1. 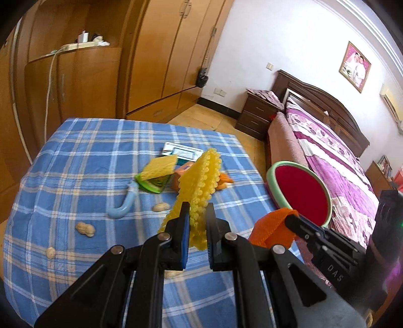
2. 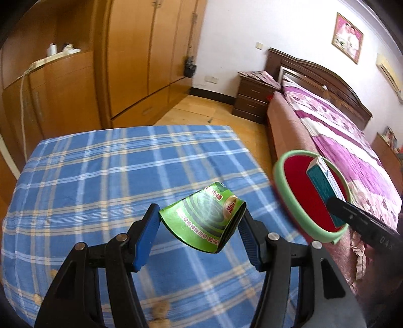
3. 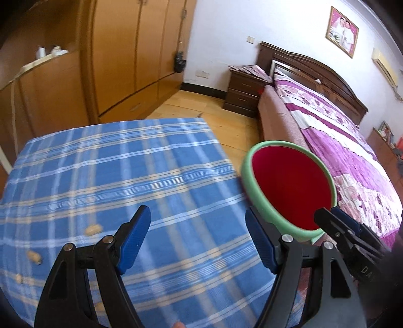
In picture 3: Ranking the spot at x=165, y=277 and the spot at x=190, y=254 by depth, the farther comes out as the spot at x=190, y=254.
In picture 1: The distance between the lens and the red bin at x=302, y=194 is 45.1 cm.
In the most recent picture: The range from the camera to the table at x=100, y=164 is 25.0 cm.
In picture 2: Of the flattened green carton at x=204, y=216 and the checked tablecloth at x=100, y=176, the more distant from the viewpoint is the checked tablecloth.
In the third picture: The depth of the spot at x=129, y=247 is 7.2 cm.
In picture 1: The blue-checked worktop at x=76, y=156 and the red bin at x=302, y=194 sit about 66.7 cm from each other.
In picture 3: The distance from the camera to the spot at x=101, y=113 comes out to 73.3 cm.
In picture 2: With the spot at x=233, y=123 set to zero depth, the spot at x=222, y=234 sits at -155.3 cm.
